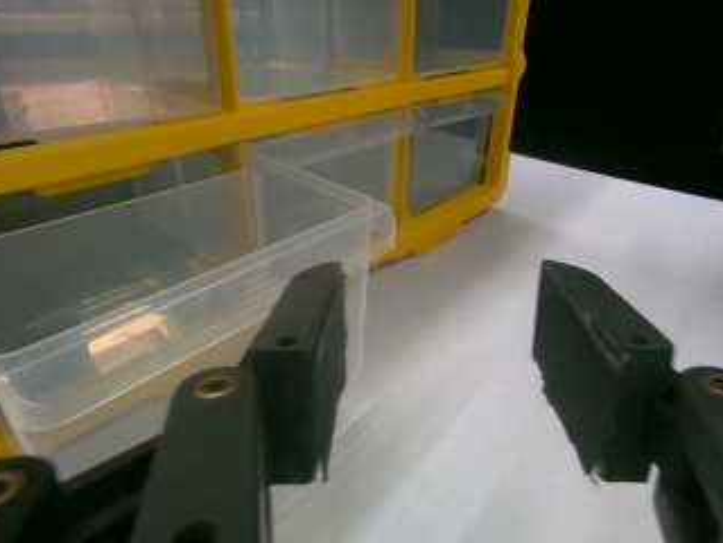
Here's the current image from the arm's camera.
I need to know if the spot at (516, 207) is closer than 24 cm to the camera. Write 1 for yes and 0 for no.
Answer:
0
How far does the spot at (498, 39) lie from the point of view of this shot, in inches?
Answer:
13.8 in.
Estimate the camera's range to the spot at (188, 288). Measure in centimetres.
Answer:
12.2 cm.
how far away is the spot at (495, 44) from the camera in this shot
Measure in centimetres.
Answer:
34.8 cm.
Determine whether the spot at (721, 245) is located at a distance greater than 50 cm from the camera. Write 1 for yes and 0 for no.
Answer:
0
